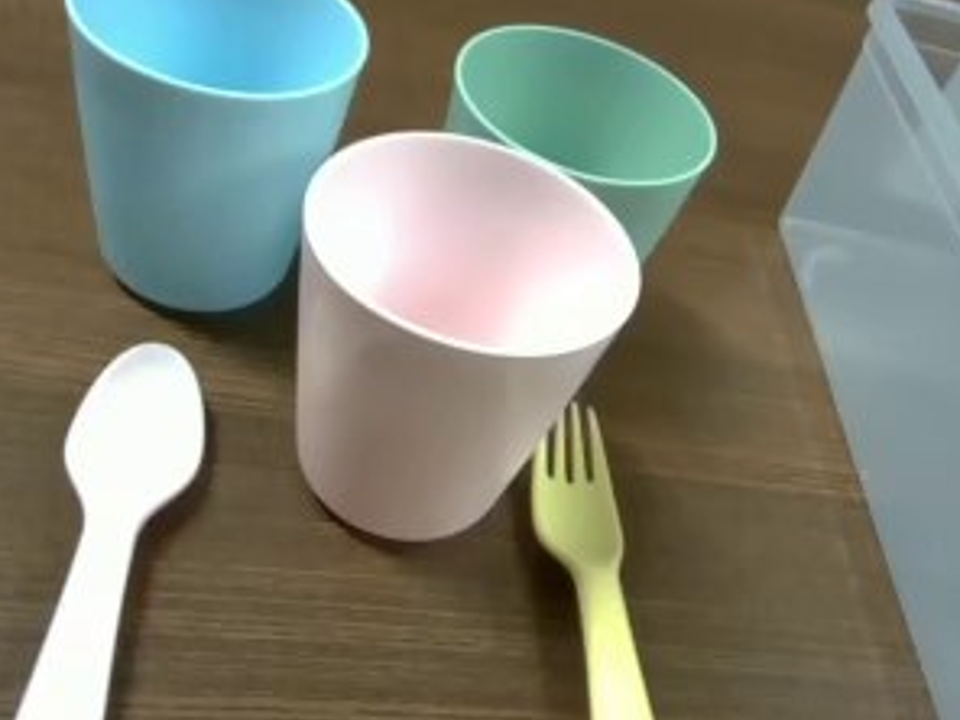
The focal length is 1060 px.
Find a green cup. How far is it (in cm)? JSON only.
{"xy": [562, 95], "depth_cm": 32.1}
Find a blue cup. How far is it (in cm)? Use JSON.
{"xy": [215, 37], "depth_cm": 30.3}
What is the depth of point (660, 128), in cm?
31.7
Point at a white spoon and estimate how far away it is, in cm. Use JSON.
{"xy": [137, 432], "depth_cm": 26.5}
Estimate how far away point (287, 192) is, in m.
0.276
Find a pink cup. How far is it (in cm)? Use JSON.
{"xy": [468, 264], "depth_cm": 26.9}
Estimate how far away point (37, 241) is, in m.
0.312
